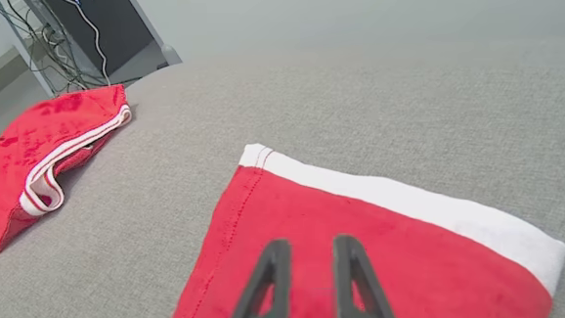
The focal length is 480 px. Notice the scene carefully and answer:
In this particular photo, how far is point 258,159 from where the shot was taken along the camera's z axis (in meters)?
0.261

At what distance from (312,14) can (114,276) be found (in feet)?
2.071

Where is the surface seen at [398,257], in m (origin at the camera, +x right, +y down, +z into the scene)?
(0.047, 0.040, 0.192)

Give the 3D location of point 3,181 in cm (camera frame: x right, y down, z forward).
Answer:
(-27.0, 2.2, 47.5)

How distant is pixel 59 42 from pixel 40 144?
159.7 cm

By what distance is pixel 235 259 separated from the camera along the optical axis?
228mm

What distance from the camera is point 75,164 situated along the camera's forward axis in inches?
19.70

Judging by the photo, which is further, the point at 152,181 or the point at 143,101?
the point at 143,101

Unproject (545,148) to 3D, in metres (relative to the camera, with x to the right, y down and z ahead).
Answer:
(0.147, -0.006, 0.264)

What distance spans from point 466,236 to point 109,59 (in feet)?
6.672

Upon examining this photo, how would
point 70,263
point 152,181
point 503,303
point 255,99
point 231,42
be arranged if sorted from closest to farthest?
point 503,303 < point 70,263 < point 152,181 < point 255,99 < point 231,42

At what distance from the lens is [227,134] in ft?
1.390

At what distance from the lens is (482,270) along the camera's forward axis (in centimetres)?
17.8

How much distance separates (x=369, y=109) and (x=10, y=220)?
33.4cm

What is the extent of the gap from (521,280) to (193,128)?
0.346 meters

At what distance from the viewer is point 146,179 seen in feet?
1.385

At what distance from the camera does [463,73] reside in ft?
1.187

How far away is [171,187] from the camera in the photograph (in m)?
0.394

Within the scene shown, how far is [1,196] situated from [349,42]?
23.08 inches

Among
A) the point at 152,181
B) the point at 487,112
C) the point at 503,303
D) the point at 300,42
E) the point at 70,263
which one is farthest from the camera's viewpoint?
the point at 300,42

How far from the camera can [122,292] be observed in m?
0.322

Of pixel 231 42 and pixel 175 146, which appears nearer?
pixel 175 146

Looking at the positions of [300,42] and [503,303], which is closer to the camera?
[503,303]
